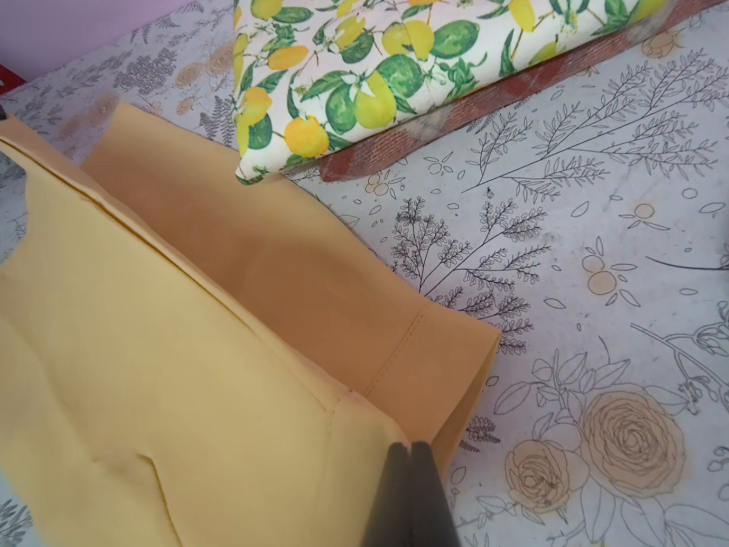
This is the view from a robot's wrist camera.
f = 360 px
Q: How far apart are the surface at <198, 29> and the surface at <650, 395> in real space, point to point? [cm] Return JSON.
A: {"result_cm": 47.8}
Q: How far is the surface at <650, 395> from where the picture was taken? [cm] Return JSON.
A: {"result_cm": 13.9}
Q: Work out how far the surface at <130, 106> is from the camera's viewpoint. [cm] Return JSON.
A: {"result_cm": 37.4}
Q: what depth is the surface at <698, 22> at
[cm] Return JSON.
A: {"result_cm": 18.1}
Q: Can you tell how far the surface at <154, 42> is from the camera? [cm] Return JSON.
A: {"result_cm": 41.1}
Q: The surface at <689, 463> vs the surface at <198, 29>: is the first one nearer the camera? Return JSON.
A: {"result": true}
